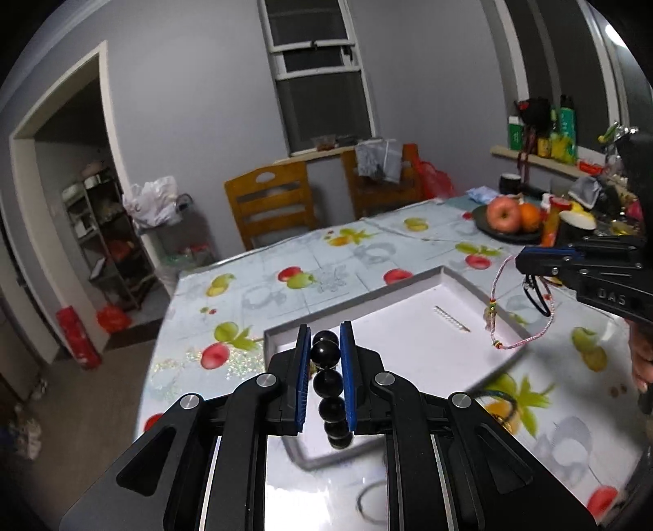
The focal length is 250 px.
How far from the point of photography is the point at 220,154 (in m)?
1.111

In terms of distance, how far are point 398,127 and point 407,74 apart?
372mm

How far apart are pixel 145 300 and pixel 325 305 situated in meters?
2.424

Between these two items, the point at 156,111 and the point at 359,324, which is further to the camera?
the point at 156,111

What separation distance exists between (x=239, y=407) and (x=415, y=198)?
137.8 centimetres

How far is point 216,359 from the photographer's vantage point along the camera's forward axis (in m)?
0.340

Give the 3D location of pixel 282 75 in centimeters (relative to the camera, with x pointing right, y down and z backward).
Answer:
(-24.2, -106.7, -106.5)

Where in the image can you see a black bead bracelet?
(326, 382)

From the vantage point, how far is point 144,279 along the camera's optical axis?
6.756ft

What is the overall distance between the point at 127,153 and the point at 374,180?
4.512ft

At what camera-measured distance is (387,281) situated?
1.423ft

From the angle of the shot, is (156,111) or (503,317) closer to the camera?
(503,317)

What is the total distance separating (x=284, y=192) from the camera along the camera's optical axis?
1183 millimetres

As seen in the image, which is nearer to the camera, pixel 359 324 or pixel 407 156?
pixel 359 324

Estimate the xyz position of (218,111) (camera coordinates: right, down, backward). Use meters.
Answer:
(-0.545, -0.798, -1.000)

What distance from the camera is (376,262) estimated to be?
49.3 cm

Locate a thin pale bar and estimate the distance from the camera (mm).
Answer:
[451, 319], 320 mm

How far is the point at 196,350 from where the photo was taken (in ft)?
1.181

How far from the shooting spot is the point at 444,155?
4.156 ft
